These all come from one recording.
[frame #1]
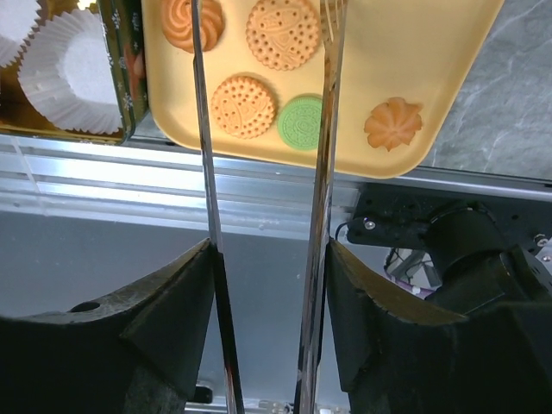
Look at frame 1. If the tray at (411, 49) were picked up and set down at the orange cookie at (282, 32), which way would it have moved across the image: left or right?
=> left
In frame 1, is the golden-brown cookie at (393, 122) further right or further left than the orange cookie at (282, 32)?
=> right
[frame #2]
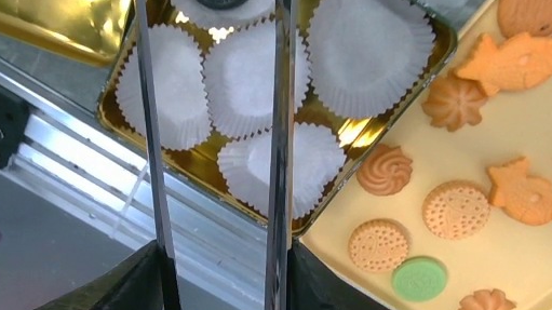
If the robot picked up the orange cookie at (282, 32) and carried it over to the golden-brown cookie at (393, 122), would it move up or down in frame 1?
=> down
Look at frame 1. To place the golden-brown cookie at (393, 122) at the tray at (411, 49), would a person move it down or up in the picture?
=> up
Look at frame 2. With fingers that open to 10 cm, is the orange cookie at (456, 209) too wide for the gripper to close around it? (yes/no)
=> no
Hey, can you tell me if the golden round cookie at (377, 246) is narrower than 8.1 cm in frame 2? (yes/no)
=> yes
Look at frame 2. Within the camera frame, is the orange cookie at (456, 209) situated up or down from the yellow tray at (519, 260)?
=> up
